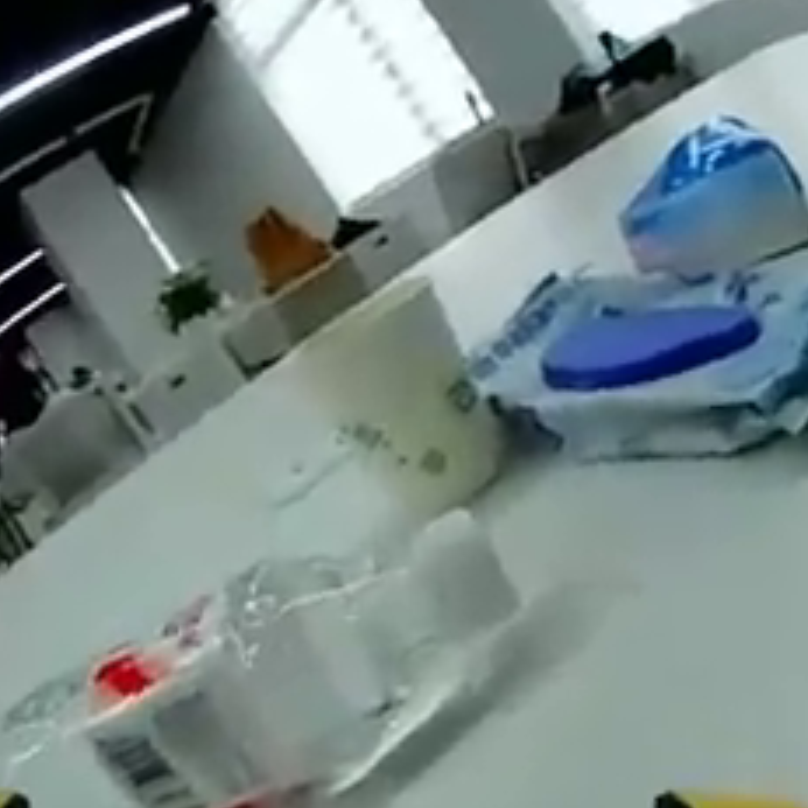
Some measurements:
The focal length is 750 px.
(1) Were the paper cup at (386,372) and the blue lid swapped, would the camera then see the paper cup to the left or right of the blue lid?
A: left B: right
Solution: B
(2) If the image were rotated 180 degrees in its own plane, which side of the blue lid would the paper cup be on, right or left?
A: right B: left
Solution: A
